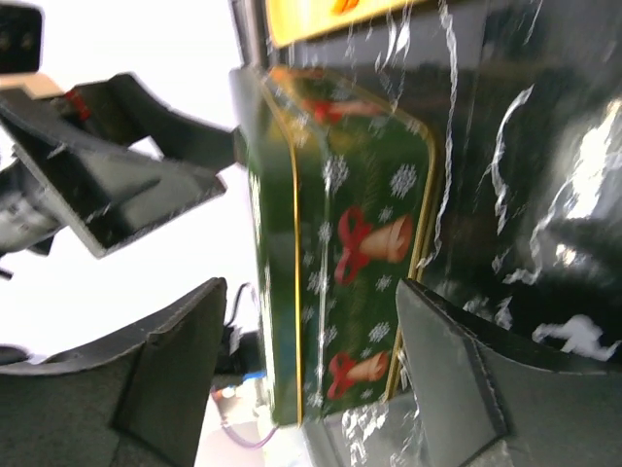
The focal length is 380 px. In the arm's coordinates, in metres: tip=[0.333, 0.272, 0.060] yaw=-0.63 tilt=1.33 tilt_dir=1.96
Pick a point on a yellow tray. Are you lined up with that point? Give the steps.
Yellow tray: at (294, 19)
Spot straight below the gripper: (332, 284)
Gap right in the picture ~ -0.188 m
Gap up in the picture ~ 0.129 m
Picture right, in the arm's axes = (cos(yaw), sin(yaw)) = (cos(-0.63), sin(-0.63)) = (0.808, -0.589)
Picture up, in the arm's axes = (-sin(yaw), cos(yaw)) = (0.589, 0.808)
Move = gap right * picture right + gap up * picture up = -0.188 * (0.808, -0.589) + 0.129 * (0.589, 0.808) = (-0.076, 0.215) m
Target = tip + move = (0.333, 0.272) + (-0.076, 0.215) = (0.257, 0.487) m
Length of the move = sqrt((-0.076)**2 + 0.215**2) = 0.228 m
Lined up (within 0.02 m)? 0.228 >= 0.02, so no
